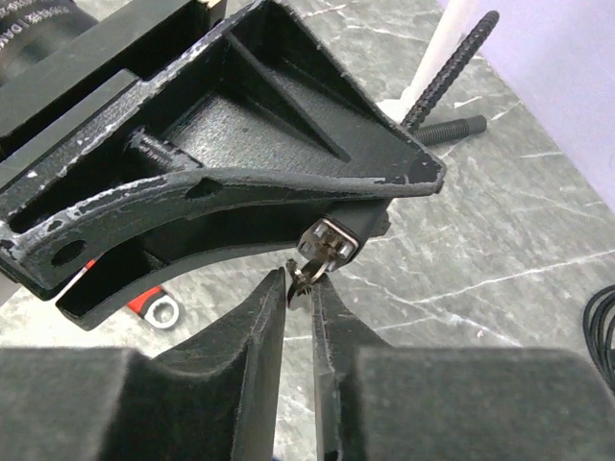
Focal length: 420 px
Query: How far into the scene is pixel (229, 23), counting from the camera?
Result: Pixel (229, 23) appears at a camera distance of 114 millimeters.
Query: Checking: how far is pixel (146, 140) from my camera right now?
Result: Relative to the camera, pixel (146, 140) sits at a depth of 100 millimeters.
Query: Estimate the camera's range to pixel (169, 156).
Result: In this image, the depth of pixel (169, 156) is roughly 100 millimeters.
